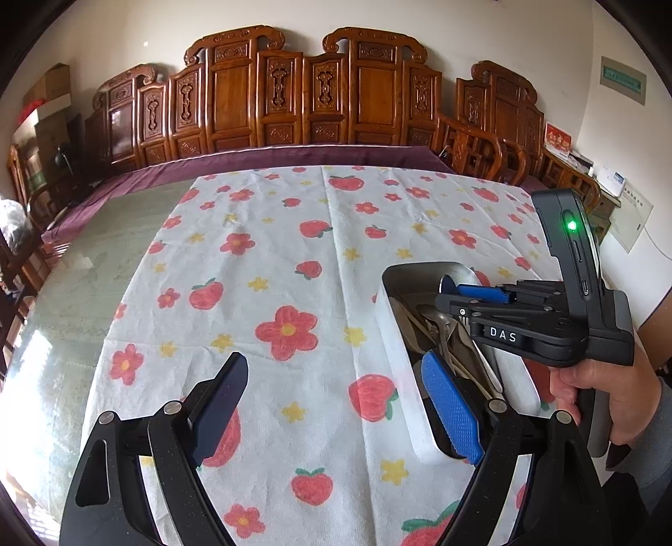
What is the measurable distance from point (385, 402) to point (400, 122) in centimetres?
127.5

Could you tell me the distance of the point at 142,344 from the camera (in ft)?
0.815

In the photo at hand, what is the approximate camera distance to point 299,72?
0.899 metres

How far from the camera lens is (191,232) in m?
0.402

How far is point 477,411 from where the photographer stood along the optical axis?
0.236 ft

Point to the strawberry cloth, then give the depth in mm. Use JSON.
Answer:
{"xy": [293, 261], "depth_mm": 358}

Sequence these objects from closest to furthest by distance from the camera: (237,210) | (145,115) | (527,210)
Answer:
1. (237,210)
2. (527,210)
3. (145,115)

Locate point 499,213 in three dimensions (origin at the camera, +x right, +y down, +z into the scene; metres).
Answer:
(0.389, -0.171, 0.508)

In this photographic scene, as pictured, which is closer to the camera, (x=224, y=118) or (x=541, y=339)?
(x=541, y=339)

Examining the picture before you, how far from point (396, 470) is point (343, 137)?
127.7cm

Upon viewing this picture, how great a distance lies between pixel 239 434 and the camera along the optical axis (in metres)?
0.198

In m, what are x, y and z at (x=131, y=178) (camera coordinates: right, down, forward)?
(-1.035, -0.545, 0.918)

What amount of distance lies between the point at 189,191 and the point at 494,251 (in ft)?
2.195

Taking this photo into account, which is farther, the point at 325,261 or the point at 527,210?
the point at 527,210

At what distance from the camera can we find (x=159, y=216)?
446mm

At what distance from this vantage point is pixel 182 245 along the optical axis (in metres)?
0.377

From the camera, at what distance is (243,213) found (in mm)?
442

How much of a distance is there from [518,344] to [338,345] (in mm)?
184
